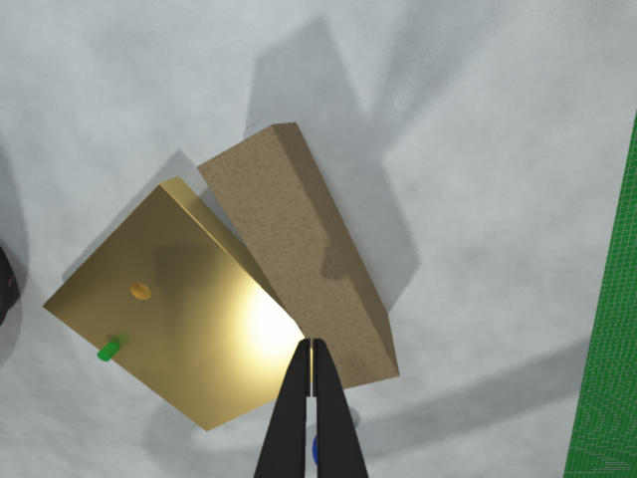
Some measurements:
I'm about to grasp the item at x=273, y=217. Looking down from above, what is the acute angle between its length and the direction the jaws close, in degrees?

63

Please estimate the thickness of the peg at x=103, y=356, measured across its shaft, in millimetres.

12

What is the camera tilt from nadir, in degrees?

25

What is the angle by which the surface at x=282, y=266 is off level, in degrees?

0

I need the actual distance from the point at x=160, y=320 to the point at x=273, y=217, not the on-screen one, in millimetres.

170

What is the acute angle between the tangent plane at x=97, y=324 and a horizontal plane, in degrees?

0

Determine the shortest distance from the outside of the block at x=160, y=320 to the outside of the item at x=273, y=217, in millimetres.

13

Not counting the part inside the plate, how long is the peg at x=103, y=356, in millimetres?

12

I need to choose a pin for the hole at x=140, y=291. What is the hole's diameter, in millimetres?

18

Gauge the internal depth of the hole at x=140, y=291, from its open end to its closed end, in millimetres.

7

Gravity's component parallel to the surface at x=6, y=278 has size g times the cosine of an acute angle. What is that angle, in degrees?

36

